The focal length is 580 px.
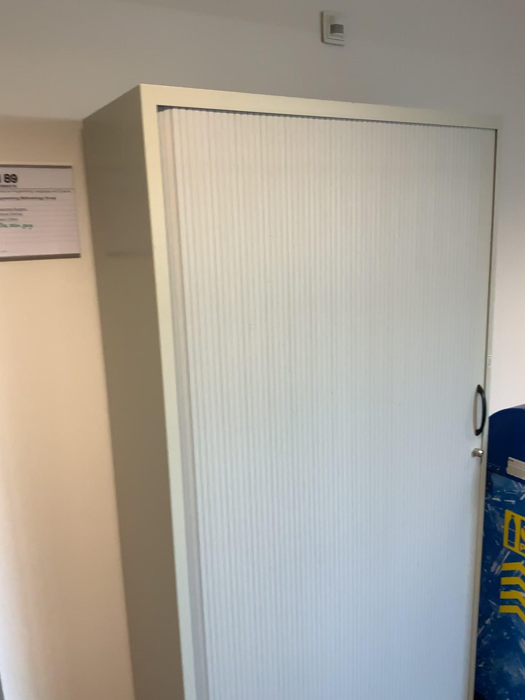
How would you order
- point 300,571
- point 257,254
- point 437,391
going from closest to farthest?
point 257,254, point 300,571, point 437,391

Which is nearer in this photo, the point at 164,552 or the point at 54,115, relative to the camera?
the point at 164,552

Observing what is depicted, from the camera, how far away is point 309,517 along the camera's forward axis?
1447mm

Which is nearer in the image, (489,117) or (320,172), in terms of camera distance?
(320,172)

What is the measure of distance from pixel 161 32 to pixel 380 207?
2.34ft

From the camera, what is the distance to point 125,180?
1208 millimetres

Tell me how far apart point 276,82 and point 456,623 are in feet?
5.70

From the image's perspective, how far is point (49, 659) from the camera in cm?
159

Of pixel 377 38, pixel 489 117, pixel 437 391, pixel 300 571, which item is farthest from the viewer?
pixel 489 117

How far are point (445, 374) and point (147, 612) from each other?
3.28 feet

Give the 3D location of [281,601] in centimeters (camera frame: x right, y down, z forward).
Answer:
(5, 64, 145)

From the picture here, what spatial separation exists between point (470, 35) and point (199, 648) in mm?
2113

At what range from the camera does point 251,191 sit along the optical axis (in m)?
1.22

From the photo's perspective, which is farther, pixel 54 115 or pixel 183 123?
pixel 54 115

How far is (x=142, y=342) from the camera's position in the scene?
1256 mm

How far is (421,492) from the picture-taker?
165cm

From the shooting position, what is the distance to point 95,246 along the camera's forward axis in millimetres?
1468

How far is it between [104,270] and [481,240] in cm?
102

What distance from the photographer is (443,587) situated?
5.80 ft

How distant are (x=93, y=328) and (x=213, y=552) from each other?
64 centimetres

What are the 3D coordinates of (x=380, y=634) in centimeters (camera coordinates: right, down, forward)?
(33, 82, 165)

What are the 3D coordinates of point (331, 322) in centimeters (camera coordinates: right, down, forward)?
(16, -5, 138)

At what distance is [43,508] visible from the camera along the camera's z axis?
1515mm
